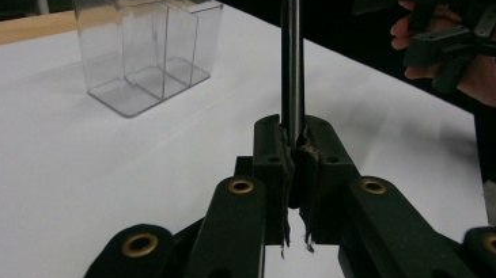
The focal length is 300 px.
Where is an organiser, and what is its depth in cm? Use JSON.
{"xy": [144, 44], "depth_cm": 23.9}
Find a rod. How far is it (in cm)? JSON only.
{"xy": [291, 49], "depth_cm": 10.1}
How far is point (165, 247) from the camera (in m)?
0.057
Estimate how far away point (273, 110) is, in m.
0.335
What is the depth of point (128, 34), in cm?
22.3
